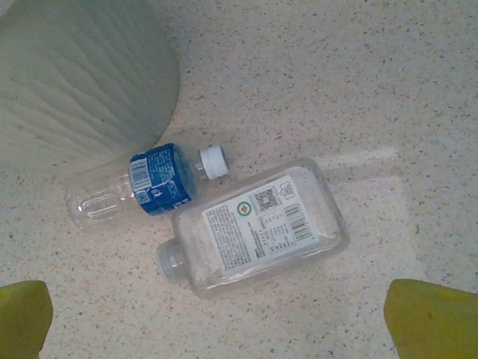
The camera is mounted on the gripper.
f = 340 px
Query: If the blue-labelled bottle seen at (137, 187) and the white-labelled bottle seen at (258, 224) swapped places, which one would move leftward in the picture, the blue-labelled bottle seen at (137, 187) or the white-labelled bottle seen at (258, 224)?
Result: the white-labelled bottle
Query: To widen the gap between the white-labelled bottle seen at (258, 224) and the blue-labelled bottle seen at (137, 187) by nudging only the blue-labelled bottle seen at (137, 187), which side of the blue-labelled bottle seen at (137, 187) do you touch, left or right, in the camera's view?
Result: right
